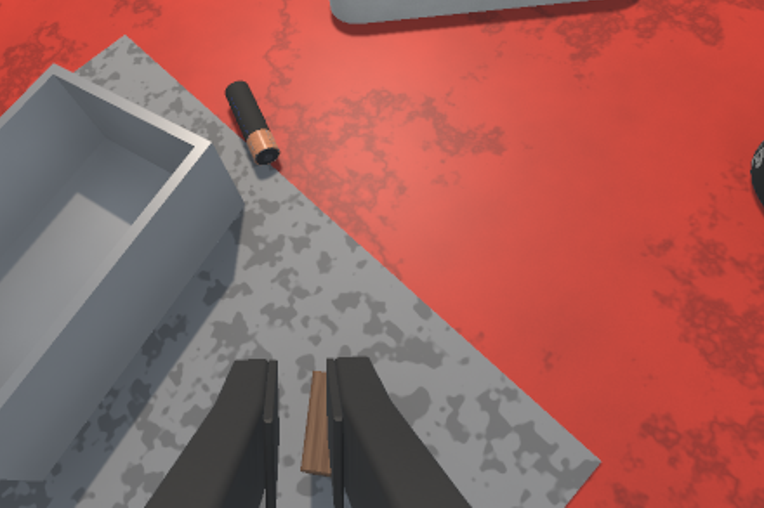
Lining the jaws up with the battery located at x=252, y=123 requires a translation of 1 inch left and 2 inches up.
In the gripper's forward direction, the gap from the tips to the bin located at x=21, y=271 measures 6 inches.
The approach depth from the fingertips to the battery located at x=252, y=123 is about 7 inches.
The left/right displacement of the bin located at x=21, y=271 relative to the tool tip is 6 inches left.
The left-right offset of the spot at x=759, y=375 with respect to the end effector is 7 inches right.
